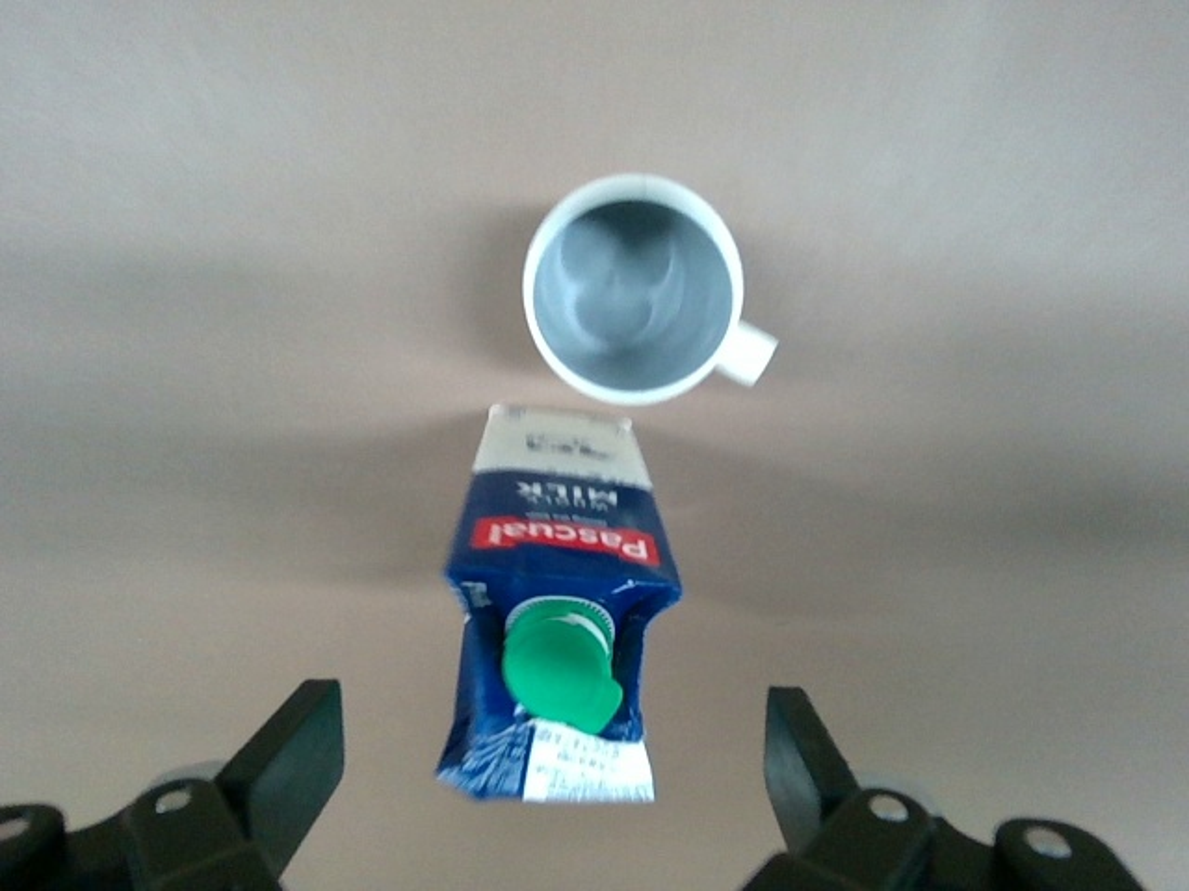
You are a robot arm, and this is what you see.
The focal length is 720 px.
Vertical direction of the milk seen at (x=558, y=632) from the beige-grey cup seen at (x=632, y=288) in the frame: down
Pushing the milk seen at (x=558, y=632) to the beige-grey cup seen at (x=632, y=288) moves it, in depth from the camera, farther
